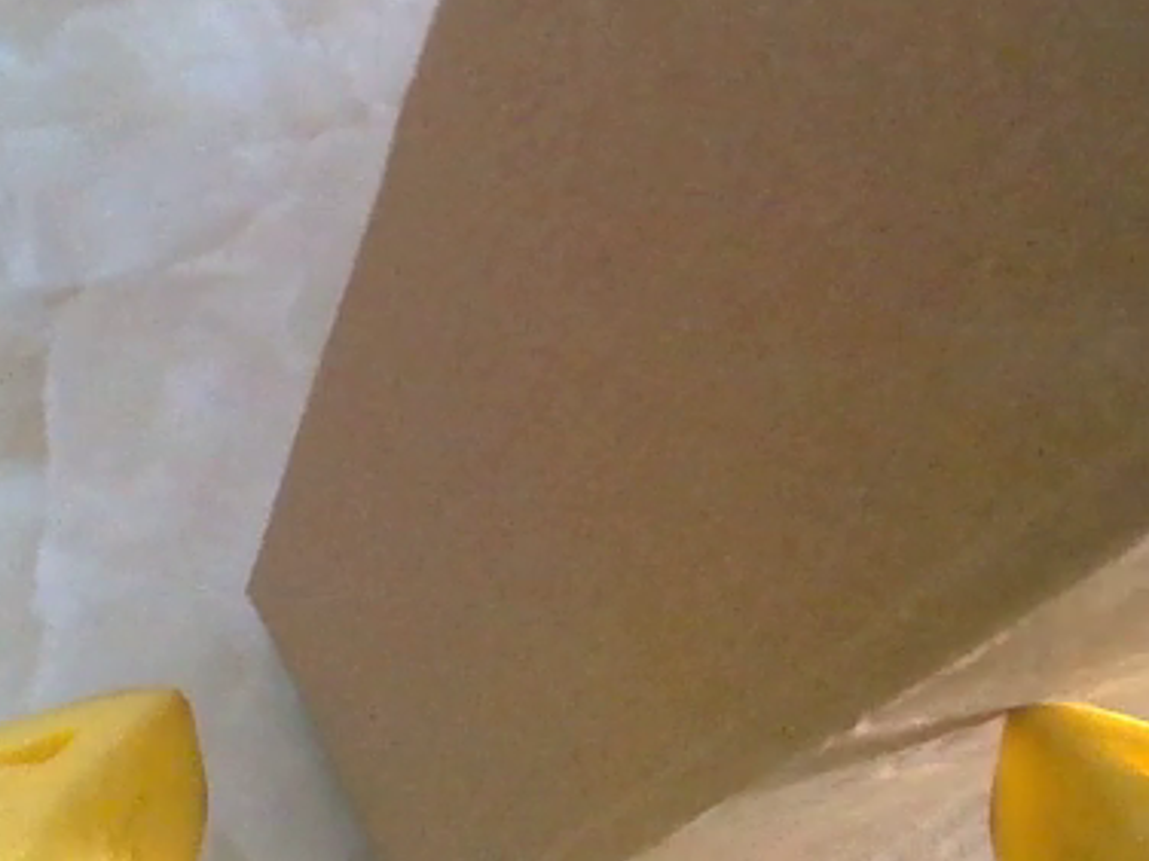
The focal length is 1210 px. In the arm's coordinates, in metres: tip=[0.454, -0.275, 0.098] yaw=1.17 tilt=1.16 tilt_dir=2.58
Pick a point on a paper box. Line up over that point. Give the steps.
Paper box: at (857, 190)
Spot straight below the gripper: (601, 759)
Gap right in the picture ≈ -0.006 m (as if seen from straight overhead; perspective puts the point's pixel right of the landing spot)
Gap up in the picture ≈ 0.012 m
Picture right, in the arm's axes = (cos(yaw), sin(yaw)) = (cos(1.17), sin(1.17)) = (0.390, 0.921)
Picture up, in the arm's axes = (-sin(yaw), cos(yaw)) = (-0.921, 0.390)
Move = gap right × picture right + gap up × picture up = -0.006 × (0.390, 0.921) + 0.012 × (-0.921, 0.390) = (-0.013, -0.001) m
Goal = tip + move = (0.454, -0.275) + (-0.013, -0.001) = (0.441, -0.276) m
Distance to move = √((-0.013)² + (-0.001)²) = 0.013 m
Lined up already (within 0.02 m)? 0.013 < 0.02, so yes
